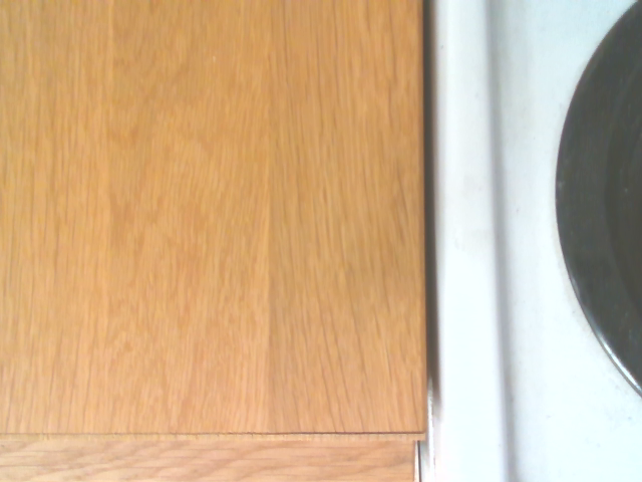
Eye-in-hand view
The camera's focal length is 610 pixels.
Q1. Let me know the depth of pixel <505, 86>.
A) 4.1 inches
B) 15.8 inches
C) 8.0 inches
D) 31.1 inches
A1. C)

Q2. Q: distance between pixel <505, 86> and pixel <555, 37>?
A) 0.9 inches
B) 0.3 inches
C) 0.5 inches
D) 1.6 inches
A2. A)

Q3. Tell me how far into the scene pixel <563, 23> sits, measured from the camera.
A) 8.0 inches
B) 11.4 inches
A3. A)

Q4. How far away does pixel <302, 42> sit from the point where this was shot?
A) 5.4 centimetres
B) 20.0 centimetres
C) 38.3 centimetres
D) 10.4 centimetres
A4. B)

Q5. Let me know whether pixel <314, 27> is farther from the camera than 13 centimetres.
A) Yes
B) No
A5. A)

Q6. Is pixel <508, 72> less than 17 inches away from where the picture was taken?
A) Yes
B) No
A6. A)

